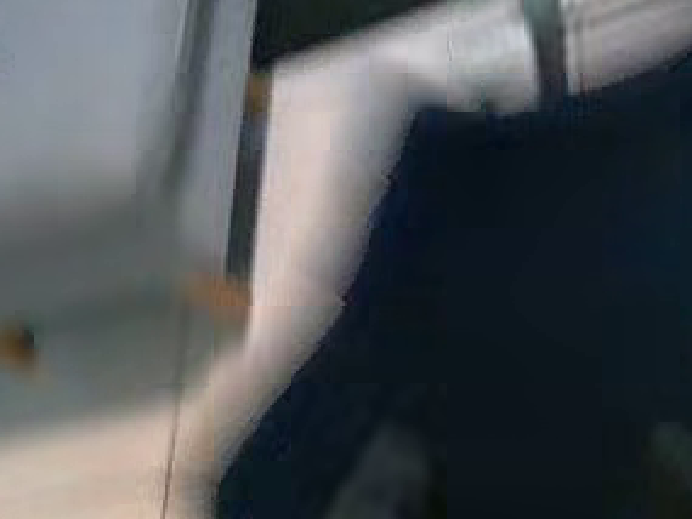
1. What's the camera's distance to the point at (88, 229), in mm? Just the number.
892
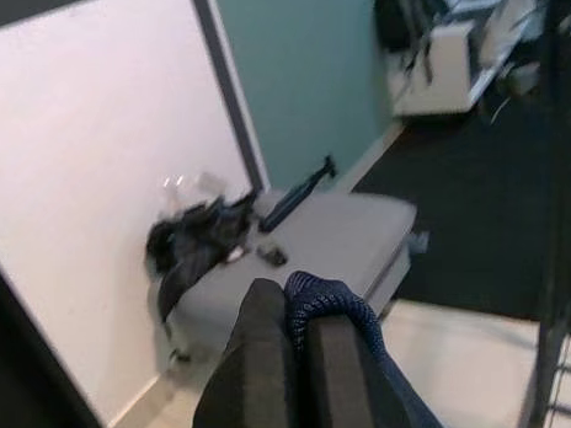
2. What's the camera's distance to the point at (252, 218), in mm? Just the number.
1256
